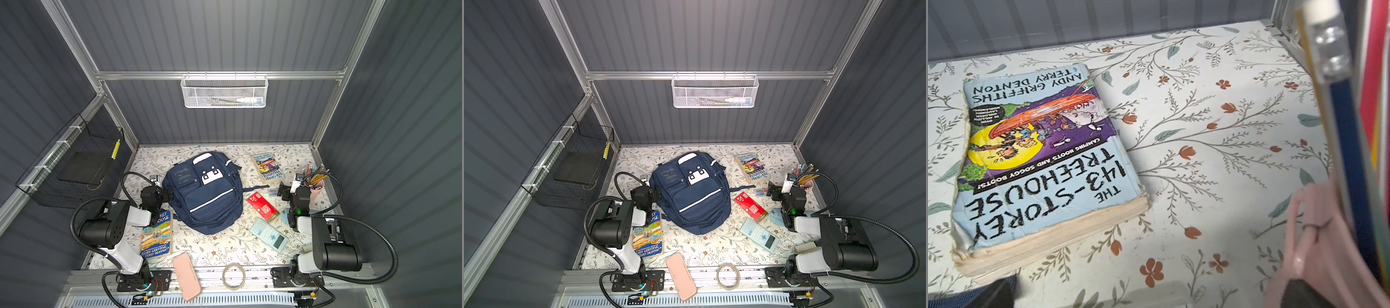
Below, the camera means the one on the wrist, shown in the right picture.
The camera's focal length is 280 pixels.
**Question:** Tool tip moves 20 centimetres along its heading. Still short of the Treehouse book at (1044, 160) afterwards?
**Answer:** No.

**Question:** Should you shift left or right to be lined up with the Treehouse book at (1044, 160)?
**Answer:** Left.

